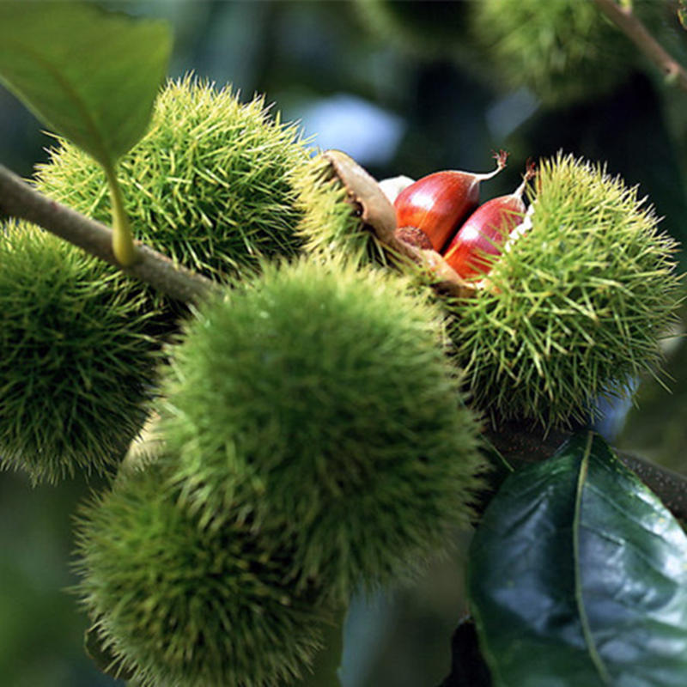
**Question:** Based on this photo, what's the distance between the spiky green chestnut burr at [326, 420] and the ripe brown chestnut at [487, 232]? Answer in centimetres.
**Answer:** about 8.0 cm

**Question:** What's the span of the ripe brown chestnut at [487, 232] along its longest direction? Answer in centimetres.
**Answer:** about 2.7 cm

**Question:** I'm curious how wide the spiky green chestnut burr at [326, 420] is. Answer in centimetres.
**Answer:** about 5.5 cm

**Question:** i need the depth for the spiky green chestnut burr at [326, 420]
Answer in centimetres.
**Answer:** about 21.0 cm

